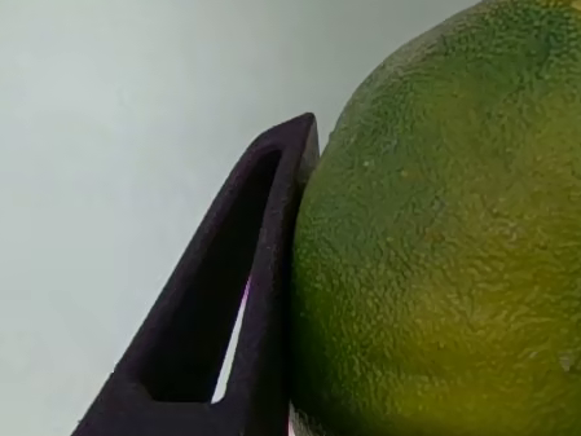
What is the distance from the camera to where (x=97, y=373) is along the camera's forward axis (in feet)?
1.153

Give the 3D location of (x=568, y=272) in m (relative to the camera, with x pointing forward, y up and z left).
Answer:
(0.080, -0.005, -0.027)

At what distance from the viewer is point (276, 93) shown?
29.9 centimetres

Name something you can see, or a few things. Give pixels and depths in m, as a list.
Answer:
- green citrus fruit (550, 291): 0.080 m

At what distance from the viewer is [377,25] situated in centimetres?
27.9

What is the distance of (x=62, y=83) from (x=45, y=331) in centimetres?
9.9

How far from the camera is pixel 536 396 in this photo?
81mm

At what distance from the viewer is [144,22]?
316 millimetres

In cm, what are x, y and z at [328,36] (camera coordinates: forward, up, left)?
(28.7, 6.2, -1.3)

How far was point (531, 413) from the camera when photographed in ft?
0.267

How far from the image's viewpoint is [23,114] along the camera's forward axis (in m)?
0.345

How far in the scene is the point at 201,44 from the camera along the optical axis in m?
0.308

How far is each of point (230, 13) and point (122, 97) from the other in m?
0.054
